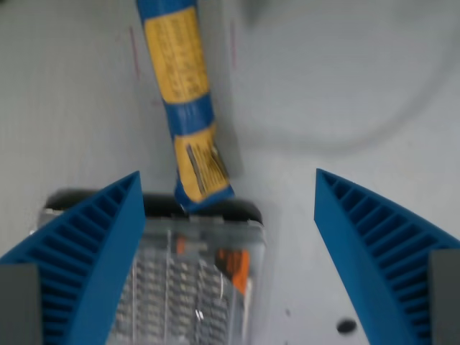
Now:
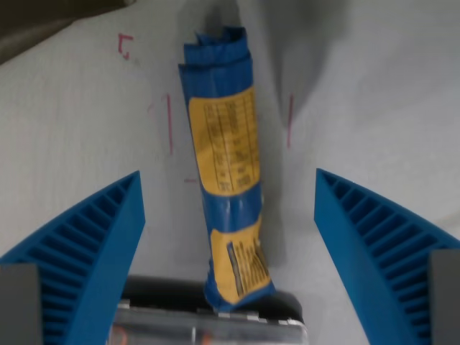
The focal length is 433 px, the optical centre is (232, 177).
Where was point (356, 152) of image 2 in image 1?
[291, 69]
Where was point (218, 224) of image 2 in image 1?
[178, 129]
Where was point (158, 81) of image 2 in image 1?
[121, 15]
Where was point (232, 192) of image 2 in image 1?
[185, 98]
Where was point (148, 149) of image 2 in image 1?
[118, 76]
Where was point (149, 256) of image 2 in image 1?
[128, 173]
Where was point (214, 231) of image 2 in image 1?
[176, 136]
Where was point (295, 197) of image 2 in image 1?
[245, 112]
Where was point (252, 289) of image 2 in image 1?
[212, 189]
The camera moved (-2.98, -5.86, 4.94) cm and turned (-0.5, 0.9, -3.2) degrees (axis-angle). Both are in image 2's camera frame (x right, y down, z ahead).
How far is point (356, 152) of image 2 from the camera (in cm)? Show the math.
In image 1: (291, 69)
Lens distortion: small
With the camera's turn undone = (291, 69) rotated by (0.5, -0.9, 3.2) degrees = (290, 68)
Shift in y = 68 - 152 = -84 px
Pixels from centre = 68 - 177 = -109 px
Depth = (focal length * move down - pixels from centre * move ahead) / shift = (433 * (-5.86) - (-109) * 4.94) / (-84) = (-2537.38 - (-538.46)) / (-84) = -1998.92 / (-84) = 23.8 cm
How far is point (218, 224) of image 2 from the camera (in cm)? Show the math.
In image 1: (178, 129)
Lens distortion: small
With the camera's turn undone = (178, 129) rotated by (0.5, -0.9, 3.2) degrees = (174, 122)
Shift in y = 122 - 224 = -102 px
Pixels from centre = 122 - 177 = -55 px
Depth = (focal length * move down - pixels from centre * move ahead) / shift = (433 * (-5.86) - (-55) * 4.94) / (-102) = (-2537.38 - (-271.7)) / (-102) = -2265.68 / (-102) = 22.2 cm
